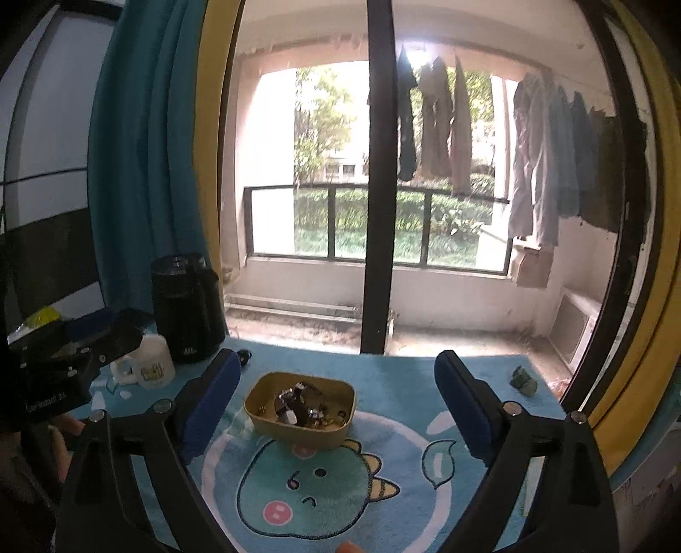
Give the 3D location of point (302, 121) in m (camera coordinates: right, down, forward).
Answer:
(-0.278, -1.251, 1.753)

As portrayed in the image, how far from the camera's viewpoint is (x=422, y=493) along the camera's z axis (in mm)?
236

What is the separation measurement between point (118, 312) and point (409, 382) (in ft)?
2.818

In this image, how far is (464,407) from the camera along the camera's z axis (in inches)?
3.27

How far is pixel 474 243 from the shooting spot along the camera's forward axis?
1812mm

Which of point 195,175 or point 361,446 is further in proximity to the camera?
point 195,175

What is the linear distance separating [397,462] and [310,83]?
227.1 centimetres

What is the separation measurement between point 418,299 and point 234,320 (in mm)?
1498

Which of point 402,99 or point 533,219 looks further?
point 533,219

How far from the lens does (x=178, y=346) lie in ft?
1.503

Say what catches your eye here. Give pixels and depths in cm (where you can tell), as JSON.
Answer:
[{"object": "yellow tray", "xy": [261, 418]}, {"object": "black kettle", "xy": [187, 306], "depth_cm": 45.1}, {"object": "white mug", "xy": [149, 368], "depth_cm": 37.2}]

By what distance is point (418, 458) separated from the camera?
292mm

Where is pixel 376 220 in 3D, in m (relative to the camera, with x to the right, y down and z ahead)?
(0.083, -0.134, 0.559)

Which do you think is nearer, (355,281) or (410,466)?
(410,466)

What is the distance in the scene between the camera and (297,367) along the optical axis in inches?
19.95

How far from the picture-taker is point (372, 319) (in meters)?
0.639

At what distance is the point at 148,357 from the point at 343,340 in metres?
1.579

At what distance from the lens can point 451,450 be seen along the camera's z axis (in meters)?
0.295
